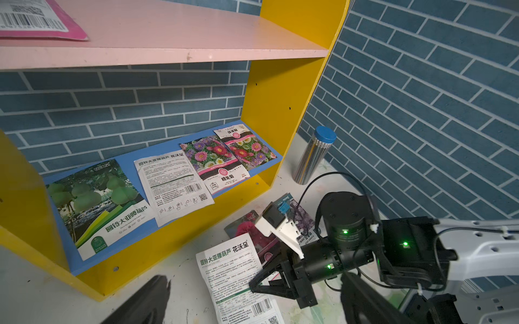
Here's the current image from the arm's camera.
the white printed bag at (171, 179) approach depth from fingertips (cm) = 28.0
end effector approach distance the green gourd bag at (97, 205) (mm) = 200
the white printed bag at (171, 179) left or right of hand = left
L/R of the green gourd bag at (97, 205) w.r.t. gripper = left
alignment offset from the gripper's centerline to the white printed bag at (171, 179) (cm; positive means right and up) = (-17.5, -9.9)
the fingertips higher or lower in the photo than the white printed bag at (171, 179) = lower
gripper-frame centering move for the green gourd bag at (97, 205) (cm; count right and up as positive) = (-27.4, -10.2)
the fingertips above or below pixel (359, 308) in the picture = above
